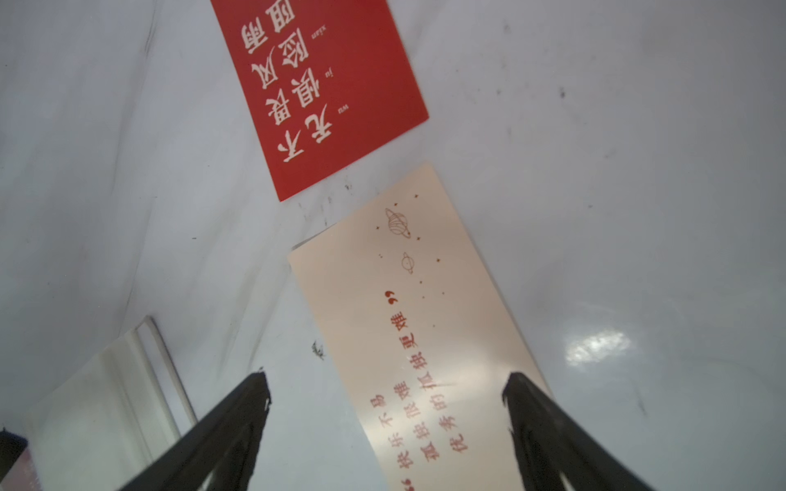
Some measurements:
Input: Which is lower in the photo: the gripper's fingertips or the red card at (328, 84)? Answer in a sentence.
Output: In the photo, the gripper's fingertips appear lower than the red card at (328, 84).
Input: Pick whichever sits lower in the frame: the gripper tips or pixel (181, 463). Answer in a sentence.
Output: Pixel (181, 463) is lower in the frame.
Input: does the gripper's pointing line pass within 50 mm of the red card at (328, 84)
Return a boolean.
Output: false
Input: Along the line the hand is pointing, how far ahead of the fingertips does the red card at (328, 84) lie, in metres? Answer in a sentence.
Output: To be level with the red card at (328, 84), the gripper must still advance 0.102 m.
